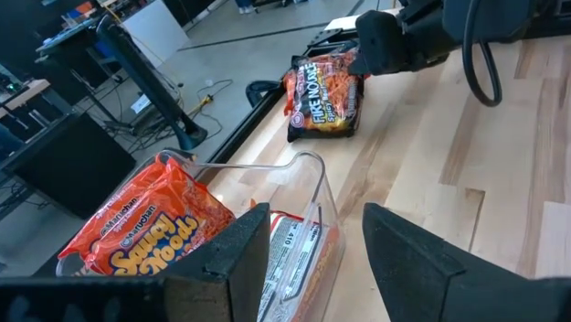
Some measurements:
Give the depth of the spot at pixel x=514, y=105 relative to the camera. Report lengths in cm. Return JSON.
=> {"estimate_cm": 33.6}
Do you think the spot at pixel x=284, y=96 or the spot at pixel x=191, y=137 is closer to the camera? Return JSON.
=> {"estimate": "spot at pixel x=284, y=96"}
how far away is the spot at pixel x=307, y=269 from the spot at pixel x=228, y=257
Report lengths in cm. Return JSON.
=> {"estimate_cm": 20.7}
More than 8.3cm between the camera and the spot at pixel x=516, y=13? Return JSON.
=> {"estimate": true}
